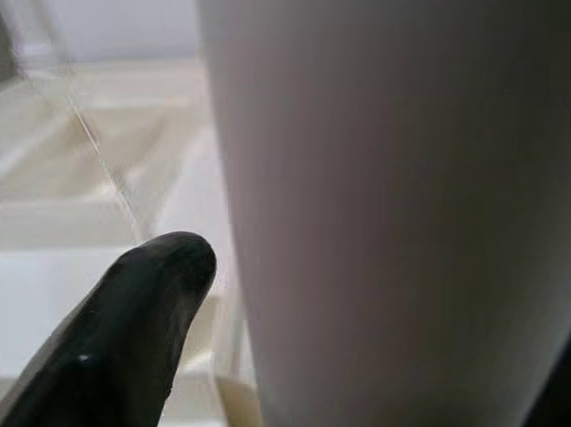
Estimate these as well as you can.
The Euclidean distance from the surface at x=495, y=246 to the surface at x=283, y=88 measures 3.6 cm.
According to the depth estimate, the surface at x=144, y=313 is 6.7 cm from the camera.
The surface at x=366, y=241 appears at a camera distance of 4.6 cm.
